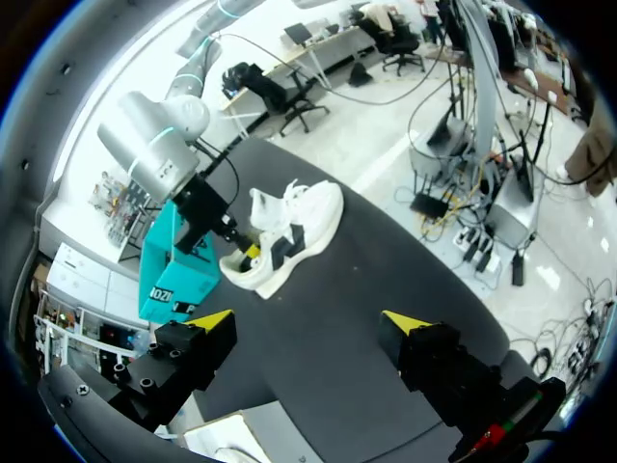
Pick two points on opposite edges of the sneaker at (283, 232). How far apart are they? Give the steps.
Actual span ≈ 24.5 cm
Edge pixels: (256, 292), (305, 186)
Span in pixels = sqrt((305 - 256)^2 + (292 - 186)^2) = 117 px
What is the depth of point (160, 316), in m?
0.47
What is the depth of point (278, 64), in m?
2.02
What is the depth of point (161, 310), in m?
0.45
